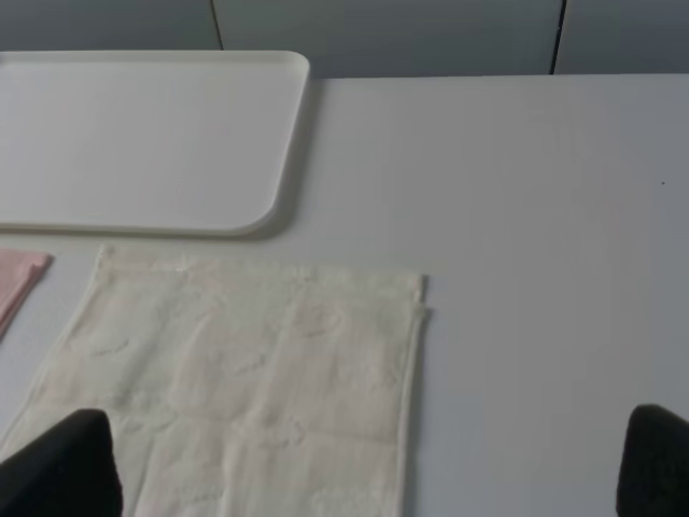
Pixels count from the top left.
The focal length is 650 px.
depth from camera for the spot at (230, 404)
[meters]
0.408

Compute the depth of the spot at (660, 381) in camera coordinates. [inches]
16.1

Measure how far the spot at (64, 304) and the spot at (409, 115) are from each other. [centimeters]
32.0

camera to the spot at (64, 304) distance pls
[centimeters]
46.6

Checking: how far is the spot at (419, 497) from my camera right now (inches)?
14.6

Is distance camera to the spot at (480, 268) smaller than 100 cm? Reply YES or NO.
YES

